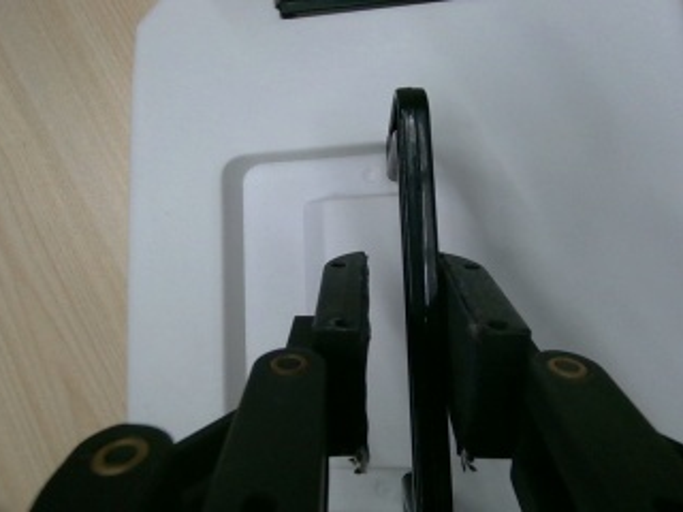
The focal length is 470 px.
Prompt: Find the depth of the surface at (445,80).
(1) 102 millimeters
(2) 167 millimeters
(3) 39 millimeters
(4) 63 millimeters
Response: (2)

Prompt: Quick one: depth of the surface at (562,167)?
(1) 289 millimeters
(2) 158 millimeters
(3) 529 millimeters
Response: (2)

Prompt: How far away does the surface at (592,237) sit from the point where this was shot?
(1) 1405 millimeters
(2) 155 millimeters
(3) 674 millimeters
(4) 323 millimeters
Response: (2)

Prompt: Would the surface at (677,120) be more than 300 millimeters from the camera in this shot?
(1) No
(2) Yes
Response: (1)

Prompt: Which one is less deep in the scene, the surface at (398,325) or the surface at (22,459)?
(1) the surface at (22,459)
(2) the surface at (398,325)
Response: (2)

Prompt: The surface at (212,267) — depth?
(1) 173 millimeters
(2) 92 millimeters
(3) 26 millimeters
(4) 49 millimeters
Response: (1)

